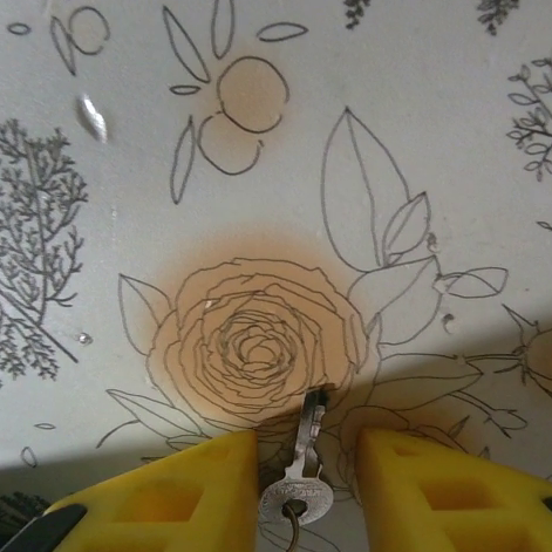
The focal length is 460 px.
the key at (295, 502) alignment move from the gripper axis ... Left 0.1 in, down 0.4 in.
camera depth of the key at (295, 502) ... 3.7 in.
